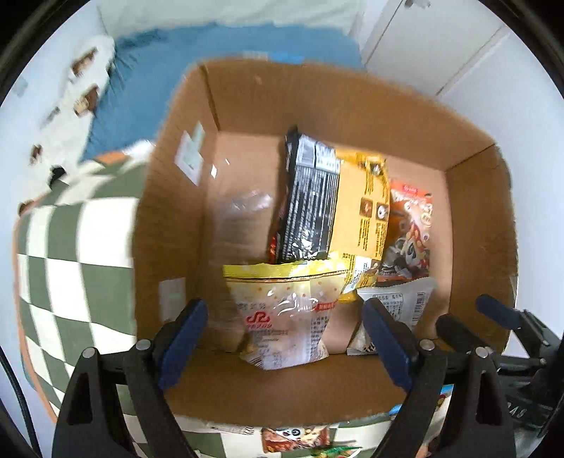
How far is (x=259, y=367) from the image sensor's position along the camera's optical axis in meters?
0.174

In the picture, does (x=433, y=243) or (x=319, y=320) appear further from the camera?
(x=433, y=243)

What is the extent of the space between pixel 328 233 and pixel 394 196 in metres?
0.091

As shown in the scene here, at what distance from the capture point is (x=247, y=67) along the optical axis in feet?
0.451

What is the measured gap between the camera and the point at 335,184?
0.195 meters

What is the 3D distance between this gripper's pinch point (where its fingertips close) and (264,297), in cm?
2.7

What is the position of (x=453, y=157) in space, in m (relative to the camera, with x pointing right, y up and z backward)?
(0.233, 0.110, -0.211)

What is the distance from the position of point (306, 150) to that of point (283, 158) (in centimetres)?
3.5

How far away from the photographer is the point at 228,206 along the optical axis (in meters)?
0.221

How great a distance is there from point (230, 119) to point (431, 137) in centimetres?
23.1

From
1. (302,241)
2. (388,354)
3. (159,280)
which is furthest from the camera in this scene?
(302,241)

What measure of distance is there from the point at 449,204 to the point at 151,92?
69.7 centimetres

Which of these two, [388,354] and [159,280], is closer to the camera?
[388,354]

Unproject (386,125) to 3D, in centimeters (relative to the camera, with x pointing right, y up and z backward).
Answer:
(11.3, 12.1, -19.2)

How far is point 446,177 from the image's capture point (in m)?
0.249

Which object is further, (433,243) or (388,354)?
(433,243)

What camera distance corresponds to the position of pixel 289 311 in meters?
0.155

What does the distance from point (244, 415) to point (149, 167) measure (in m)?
0.172

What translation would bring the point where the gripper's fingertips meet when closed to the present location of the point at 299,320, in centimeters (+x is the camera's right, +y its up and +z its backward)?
(1.4, -2.8, -2.7)

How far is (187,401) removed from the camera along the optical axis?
4.27 inches

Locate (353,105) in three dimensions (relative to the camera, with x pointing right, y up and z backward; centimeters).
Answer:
(6.9, 12.7, -17.3)

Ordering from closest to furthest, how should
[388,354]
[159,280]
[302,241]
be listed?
[388,354]
[159,280]
[302,241]

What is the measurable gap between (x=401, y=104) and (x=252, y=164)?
0.170m

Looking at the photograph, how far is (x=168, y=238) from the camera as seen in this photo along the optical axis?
0.150m

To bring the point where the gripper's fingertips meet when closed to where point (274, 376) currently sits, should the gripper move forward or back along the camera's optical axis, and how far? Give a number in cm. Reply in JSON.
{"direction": "forward", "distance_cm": 3.2}

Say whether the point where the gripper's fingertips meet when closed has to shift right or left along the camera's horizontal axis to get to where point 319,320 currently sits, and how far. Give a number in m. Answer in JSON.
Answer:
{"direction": "right", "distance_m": 0.030}

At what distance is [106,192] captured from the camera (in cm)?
19.3
